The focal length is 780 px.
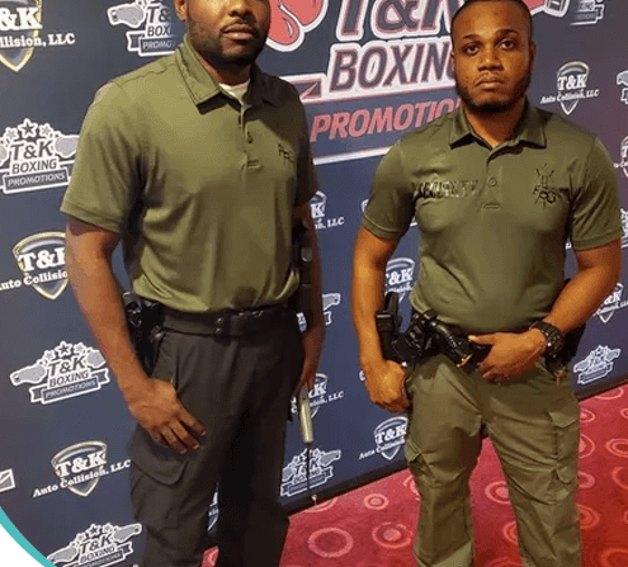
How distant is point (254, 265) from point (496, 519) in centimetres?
162

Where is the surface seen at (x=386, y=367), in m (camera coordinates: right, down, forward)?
(0.20, 0.23, 2.15)

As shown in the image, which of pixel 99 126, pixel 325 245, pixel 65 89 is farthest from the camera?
pixel 325 245

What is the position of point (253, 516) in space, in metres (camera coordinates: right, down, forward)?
(-0.17, 0.65, 2.21)

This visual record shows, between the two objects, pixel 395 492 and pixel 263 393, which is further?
pixel 395 492

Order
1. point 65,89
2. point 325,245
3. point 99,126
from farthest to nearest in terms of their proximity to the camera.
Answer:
point 325,245 > point 65,89 > point 99,126

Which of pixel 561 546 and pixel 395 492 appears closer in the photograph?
pixel 561 546

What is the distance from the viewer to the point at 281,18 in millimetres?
2265

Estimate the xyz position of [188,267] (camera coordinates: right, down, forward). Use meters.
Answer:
(-0.29, -0.04, 1.83)

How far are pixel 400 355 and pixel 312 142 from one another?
76cm

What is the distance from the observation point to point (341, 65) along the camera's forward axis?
95.6 inches

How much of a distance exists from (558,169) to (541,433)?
715mm

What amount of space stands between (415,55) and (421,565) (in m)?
1.63

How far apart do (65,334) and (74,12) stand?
0.88 metres

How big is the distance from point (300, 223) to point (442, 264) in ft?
1.29

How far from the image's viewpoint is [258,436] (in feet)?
6.84

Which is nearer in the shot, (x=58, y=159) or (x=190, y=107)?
(x=190, y=107)

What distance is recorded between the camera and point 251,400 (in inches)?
78.9

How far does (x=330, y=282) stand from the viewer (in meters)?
2.73

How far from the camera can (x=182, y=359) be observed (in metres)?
1.90

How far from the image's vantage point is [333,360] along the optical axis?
2.84m

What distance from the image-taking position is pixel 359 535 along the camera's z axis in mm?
2837

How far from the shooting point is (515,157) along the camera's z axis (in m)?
1.92
